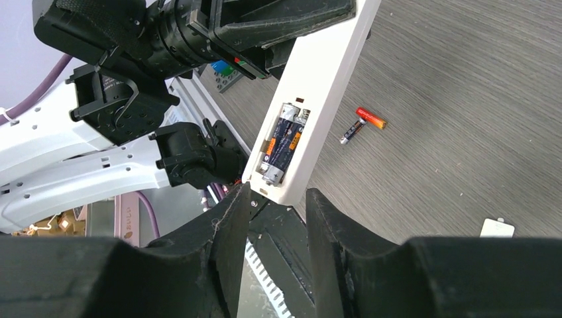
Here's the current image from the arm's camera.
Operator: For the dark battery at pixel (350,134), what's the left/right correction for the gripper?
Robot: Right: 92 millimetres.
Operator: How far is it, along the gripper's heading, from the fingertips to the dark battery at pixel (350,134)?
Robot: 185 millimetres.
